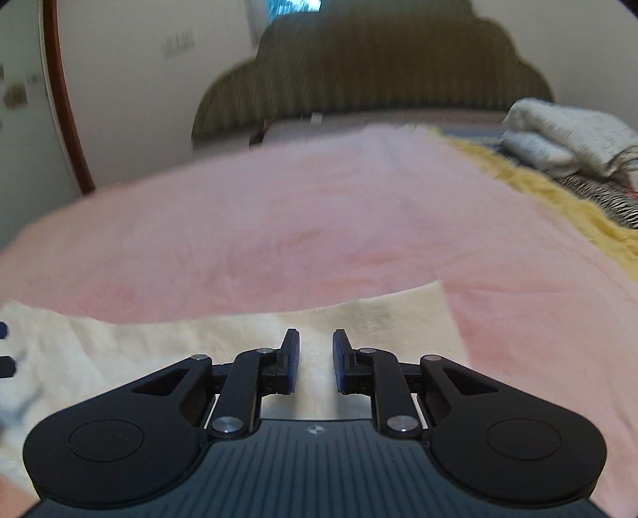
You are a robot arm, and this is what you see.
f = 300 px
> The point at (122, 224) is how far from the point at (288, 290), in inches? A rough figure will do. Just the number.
19
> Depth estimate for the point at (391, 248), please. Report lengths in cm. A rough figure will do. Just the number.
35
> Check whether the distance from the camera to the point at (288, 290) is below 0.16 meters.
nope
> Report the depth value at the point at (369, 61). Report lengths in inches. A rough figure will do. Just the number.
46
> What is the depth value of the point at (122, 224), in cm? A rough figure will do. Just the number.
55
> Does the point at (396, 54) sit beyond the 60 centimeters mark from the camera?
yep
